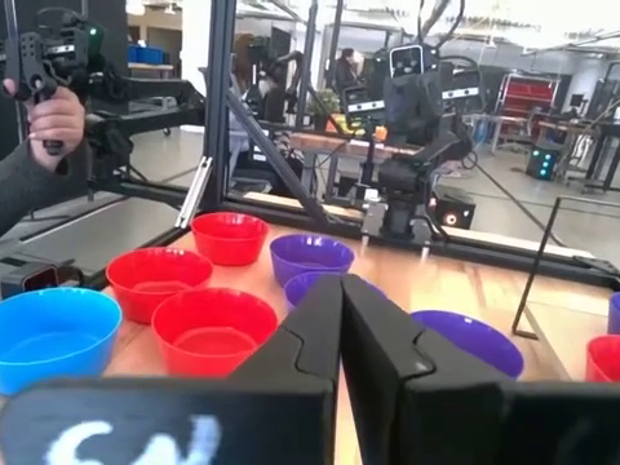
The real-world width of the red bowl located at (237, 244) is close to 0.12 m.
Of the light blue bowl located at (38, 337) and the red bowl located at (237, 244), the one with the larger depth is the red bowl.
